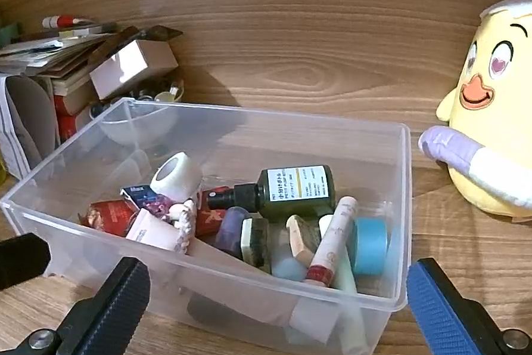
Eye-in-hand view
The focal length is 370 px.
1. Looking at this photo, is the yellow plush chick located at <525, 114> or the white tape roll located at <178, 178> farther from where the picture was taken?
the white tape roll
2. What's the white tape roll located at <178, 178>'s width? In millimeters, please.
36 millimeters
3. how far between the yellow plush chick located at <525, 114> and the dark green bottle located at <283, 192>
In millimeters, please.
180 millimeters
